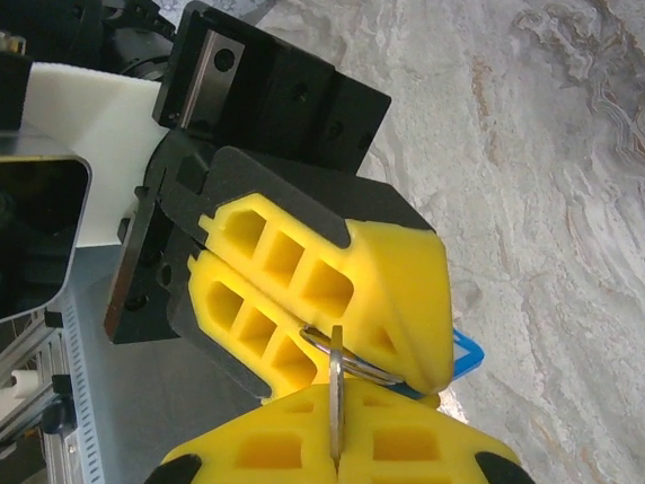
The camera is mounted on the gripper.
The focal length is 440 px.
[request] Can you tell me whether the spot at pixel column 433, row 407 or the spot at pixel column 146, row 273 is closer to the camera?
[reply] spot at pixel column 433, row 407
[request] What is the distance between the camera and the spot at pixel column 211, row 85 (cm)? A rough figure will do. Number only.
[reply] 12
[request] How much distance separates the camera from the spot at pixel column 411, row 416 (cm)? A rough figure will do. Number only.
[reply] 7
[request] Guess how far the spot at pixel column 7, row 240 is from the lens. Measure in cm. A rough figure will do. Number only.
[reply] 9
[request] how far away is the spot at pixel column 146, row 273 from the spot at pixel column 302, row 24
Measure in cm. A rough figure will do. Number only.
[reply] 57
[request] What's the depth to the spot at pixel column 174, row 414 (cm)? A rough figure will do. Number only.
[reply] 56
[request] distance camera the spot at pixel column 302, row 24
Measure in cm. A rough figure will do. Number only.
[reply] 60
